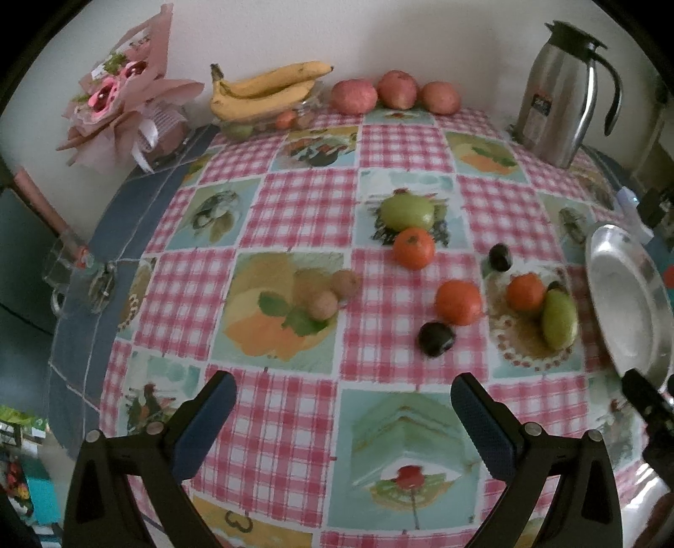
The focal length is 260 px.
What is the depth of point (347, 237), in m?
0.254
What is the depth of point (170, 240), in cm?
28.8
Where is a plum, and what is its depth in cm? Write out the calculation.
Position in the image: (437, 338)
Opposite edges: (424, 323), (445, 352)
Apparent size = sqrt((445 - 424)^2 + (352 - 323)^2) = 36 px
True size: about 2.7 cm
Distance = focal length * true size / apparent size = 260 * 2.7 / 36 = 19.5 cm
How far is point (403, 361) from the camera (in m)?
0.197
